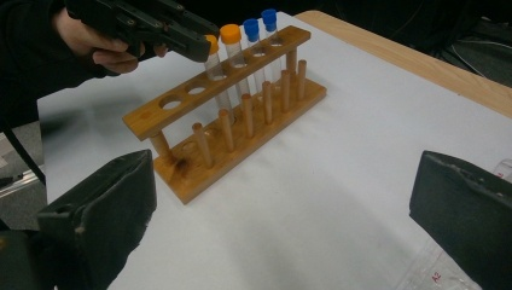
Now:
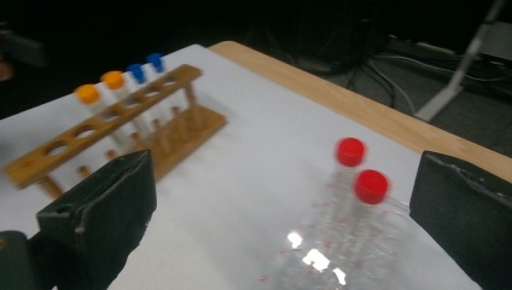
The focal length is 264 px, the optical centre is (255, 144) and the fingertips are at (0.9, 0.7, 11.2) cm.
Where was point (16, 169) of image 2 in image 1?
[136, 120]
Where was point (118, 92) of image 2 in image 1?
[231, 48]
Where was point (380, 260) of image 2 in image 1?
out of view
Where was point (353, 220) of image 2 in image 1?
out of view
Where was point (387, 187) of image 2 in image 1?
out of view
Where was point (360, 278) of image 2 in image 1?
out of view
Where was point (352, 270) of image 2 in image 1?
out of view
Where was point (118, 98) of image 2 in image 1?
[230, 55]
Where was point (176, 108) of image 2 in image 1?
[279, 73]
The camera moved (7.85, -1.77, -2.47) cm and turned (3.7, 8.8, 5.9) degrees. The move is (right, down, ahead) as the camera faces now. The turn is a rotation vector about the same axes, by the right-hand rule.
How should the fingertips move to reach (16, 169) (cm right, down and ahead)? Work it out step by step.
In image 1: (136, 120)
Lens distortion: small
Without the rotation = (136, 120) rotated by (-3.7, -8.8, -5.9) degrees = (82, 151)
Parallax in x = 82 - 16 = 66 px
Pixels from centre = 82 - 255 = -173 px
Depth = (focal length * move right - pixels from centre * move ahead) / parallax = (264 * 7.85 - (-173) * (-2.47)) / 66 = (2072.4 - 427.31) / 66 = 1645.09 / 66 = 24.9 cm
Right of the camera: about -22.9 cm
Down from the camera: about 2.4 cm
Offset = (right, down, depth) - fingertips = (-22.9, 2.4, 24.9) - (0.9, 0.7, 11.2) = (-23.8, 1.7, 13.7) cm
Between the fingers? no
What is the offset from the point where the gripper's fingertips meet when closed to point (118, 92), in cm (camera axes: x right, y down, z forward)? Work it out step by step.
In image 1: (231, 48)
Lens distortion: small
Without the rotation = (231, 48) rotated by (-3.7, -8.8, -5.9) degrees = (181, 70)
Parallax in x = 181 - 118 = 63 px
Pixels from centre = 181 - 255 = -74 px
Depth = (focal length * move right - pixels from centre * move ahead) / parallax = (264 * 7.85 - (-74) * (-2.47)) / 63 = (2072.4 - 182.78) / 63 = 1889.62 / 63 = 30.0 cm
Right of the camera: about -15.7 cm
Down from the camera: about -6.0 cm
Offset = (right, down, depth) - fingertips = (-15.7, -6.0, 30.0) - (0.9, 0.7, 11.2) = (-16.6, -6.7, 18.8) cm
Between the fingers? no
